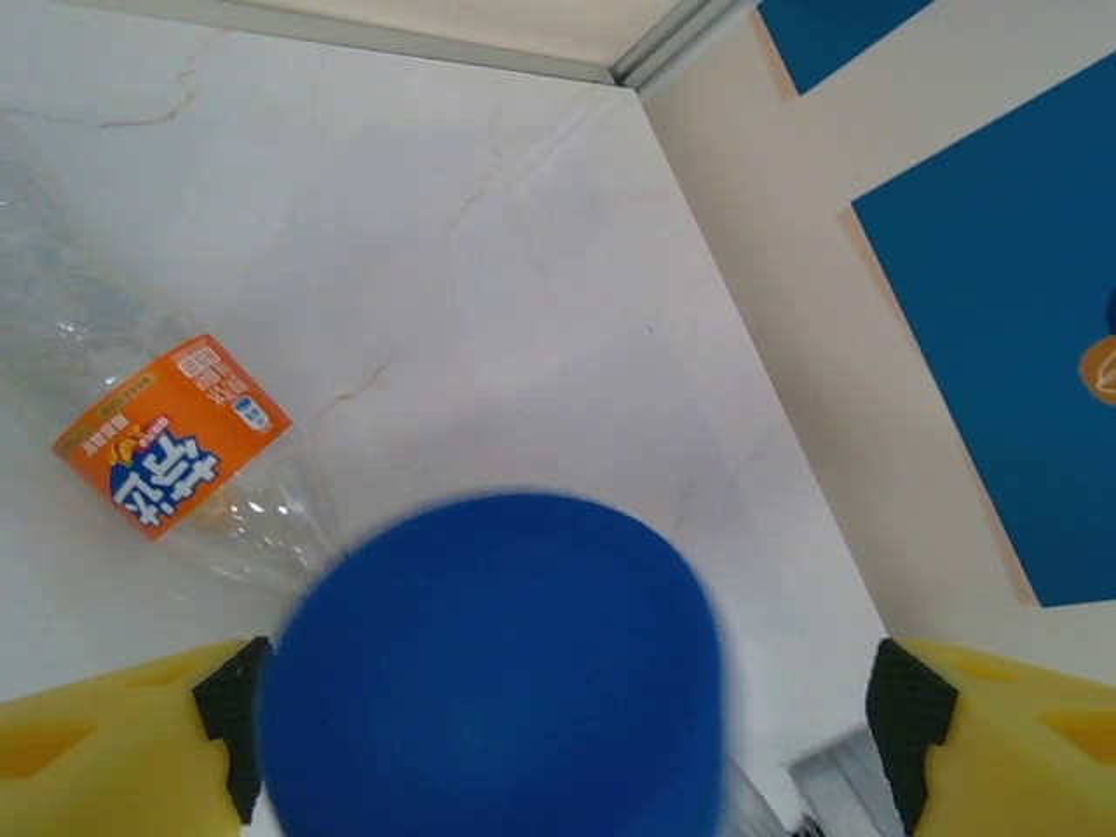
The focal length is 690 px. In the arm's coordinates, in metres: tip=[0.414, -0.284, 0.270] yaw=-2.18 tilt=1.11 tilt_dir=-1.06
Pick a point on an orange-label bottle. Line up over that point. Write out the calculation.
Orange-label bottle: pixel (171, 435)
Where the gripper would land: (143, 744)
Offset right in the picture ≈ -0.030 m (as if seen from straight overhead; perspective puts the point's pixel right of the landing spot)
Offset up in the picture ≈ 0.096 m
Picture right, in the arm's axes = (cos(yaw), sin(yaw)) = (cos(-2.18), sin(-2.18)) = (-0.572, -0.820)
Picture up, in the arm's axes = (-sin(yaw), cos(yaw)) = (0.820, -0.572)
Move = offset right × picture right + offset up × picture up = -0.030 × (-0.572, -0.820) + 0.096 × (0.820, -0.572) = (0.096, -0.030) m
Target = tip + move = (0.414, -0.284) + (0.096, -0.030) = (0.510, -0.314) m
Distance to move = √(0.096² + (-0.030)²) = 0.101 m
Lined up to begin with (within 0.02 m)? 0.101 ≥ 0.02, so no
